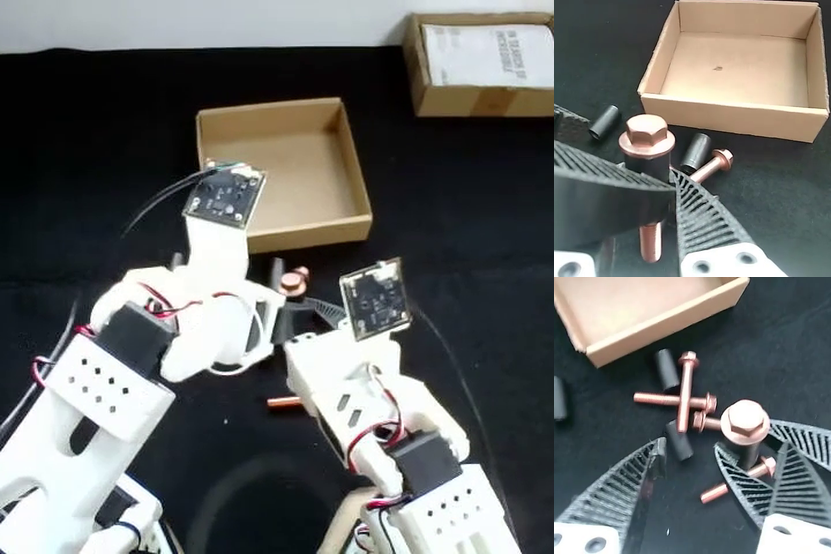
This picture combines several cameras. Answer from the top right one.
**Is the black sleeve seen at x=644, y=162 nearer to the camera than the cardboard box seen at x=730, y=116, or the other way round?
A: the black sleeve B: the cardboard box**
A

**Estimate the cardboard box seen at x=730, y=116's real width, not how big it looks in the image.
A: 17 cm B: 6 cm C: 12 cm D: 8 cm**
A

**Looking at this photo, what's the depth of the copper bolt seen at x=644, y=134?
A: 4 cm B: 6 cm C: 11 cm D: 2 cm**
C

